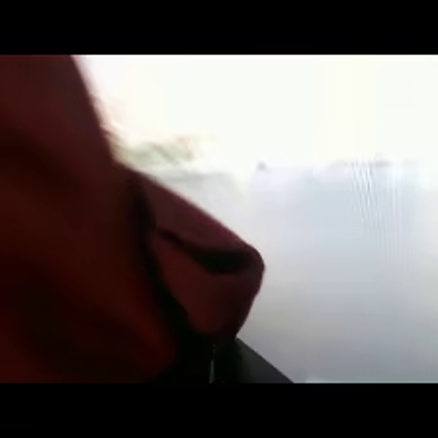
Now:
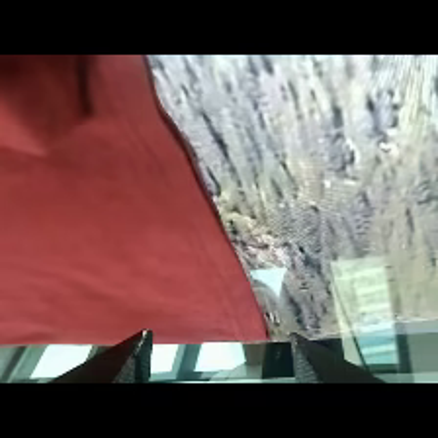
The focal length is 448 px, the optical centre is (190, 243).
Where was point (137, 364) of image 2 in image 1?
on the gripper
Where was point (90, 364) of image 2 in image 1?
on the gripper
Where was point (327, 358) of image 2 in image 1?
on the gripper
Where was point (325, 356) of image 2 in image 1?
on the gripper
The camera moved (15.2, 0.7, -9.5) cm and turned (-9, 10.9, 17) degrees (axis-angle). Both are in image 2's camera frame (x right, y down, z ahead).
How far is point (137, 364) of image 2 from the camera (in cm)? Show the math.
In image 1: it moves with the camera, so can't triangulate
Depth by eye ≈ 17.3 cm
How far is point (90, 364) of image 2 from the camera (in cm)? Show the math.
In image 1: it moves with the camera, so can't triangulate
Depth by eye ≈ 15.2 cm
